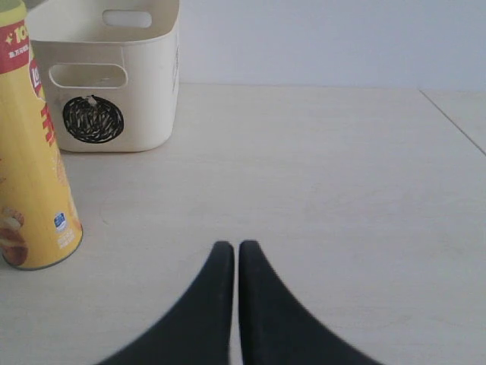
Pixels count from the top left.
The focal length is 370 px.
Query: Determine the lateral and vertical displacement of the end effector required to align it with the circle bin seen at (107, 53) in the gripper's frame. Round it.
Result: left 13 cm, up 5 cm
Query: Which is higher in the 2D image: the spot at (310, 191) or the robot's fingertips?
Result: the spot at (310, 191)
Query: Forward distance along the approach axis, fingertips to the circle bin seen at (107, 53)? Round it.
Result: 31 cm
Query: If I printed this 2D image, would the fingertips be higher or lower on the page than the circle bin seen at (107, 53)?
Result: lower
